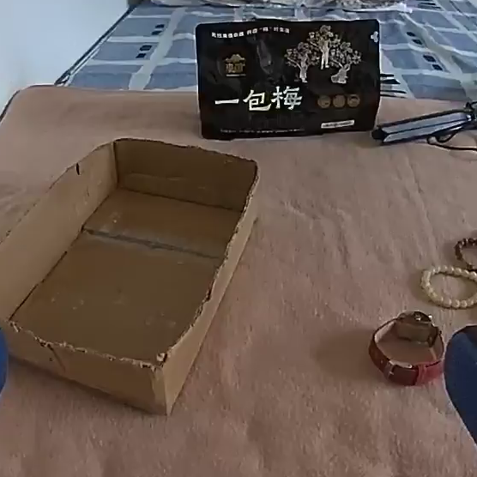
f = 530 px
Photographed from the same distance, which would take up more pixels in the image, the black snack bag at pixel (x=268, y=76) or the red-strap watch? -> the black snack bag
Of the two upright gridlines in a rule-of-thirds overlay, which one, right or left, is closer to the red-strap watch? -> right
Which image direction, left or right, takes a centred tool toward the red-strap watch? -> right
